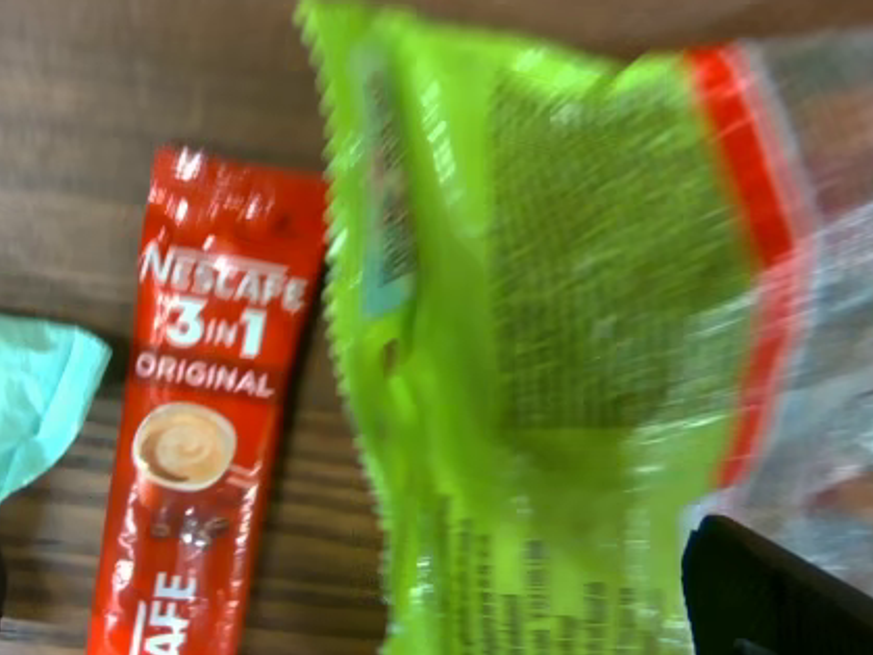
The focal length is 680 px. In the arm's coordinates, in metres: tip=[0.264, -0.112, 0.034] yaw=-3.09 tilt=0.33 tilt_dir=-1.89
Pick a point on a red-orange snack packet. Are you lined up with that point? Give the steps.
Red-orange snack packet: at (232, 228)
Spot straight below the gripper: (319, 446)
Offset right in the picture ≈ -0.017 m
Offset up in the picture ≈ 0.045 m
Picture right, in the arm's axes = (cos(yaw), sin(yaw)) = (cos(-3.09), sin(-3.09)) = (-0.999, -0.052)
Picture up, in the arm's axes = (-sin(yaw), cos(yaw)) = (0.052, -0.999)
Move = offset right × picture right + offset up × picture up = -0.017 × (-0.999, -0.052) + 0.045 × (0.052, -0.999) = (0.019, -0.044) m
Target = tip + move = (0.264, -0.112) + (0.019, -0.044) = (0.283, -0.156) m
Length of the move = √(0.019² + (-0.044)²) = 0.048 m
Lined up (within 0.02 m)? 0.048 ≥ 0.02, so no
